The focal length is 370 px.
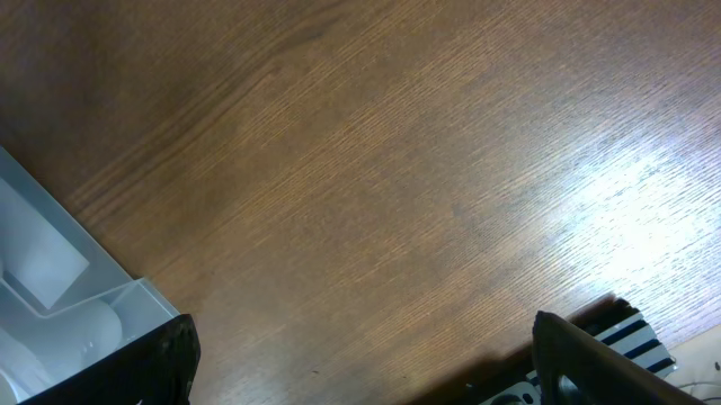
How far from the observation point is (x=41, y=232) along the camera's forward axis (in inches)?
13.17

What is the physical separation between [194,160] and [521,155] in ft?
0.888

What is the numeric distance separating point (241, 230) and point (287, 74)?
138mm

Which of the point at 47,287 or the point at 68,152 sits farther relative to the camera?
the point at 47,287

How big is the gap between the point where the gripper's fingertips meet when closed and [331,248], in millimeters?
223

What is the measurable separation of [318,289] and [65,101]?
274mm

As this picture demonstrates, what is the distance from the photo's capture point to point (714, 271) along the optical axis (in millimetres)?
292

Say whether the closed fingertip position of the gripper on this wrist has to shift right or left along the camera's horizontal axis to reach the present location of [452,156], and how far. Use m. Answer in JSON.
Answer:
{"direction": "right", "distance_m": 0.076}

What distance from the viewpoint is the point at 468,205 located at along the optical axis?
0.981 ft

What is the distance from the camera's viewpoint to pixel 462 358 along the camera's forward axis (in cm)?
32.5

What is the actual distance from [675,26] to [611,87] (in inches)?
2.22

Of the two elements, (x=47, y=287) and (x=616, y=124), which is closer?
(x=616, y=124)

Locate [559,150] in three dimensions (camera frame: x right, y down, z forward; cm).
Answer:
(15.8, -4.0, 28.5)

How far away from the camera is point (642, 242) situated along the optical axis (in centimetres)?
29.2

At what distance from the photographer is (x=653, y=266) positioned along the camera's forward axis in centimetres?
29.5

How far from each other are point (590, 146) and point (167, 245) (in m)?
0.367

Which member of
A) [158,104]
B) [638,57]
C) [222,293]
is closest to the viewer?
[638,57]

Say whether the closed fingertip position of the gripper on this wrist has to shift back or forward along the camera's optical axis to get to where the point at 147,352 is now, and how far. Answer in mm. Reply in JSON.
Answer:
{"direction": "back", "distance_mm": 21}

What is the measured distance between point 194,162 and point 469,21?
25.0 cm

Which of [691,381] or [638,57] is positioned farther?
[691,381]

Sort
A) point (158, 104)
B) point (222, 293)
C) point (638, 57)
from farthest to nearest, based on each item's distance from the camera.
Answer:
point (222, 293)
point (158, 104)
point (638, 57)

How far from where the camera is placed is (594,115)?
27.8 centimetres

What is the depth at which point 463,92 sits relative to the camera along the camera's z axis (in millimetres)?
283

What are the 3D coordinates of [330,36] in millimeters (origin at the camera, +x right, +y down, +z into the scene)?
(-21, -129, 285)

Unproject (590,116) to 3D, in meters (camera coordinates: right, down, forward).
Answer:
(0.179, -0.065, 0.278)

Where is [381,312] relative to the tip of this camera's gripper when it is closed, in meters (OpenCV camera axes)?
(0.022, 0.063, 0.228)

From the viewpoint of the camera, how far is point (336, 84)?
29.1 centimetres
